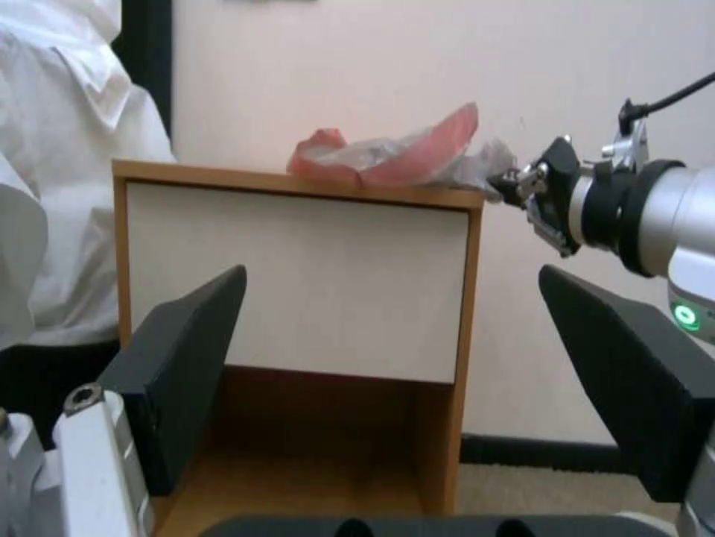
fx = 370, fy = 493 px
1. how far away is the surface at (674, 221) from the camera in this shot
about 23.8 centimeters
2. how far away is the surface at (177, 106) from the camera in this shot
about 69.0 centimeters
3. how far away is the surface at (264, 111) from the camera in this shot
about 68.9 centimeters
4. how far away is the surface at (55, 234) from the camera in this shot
about 39.2 centimeters
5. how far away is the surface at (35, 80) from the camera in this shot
about 38.4 centimeters
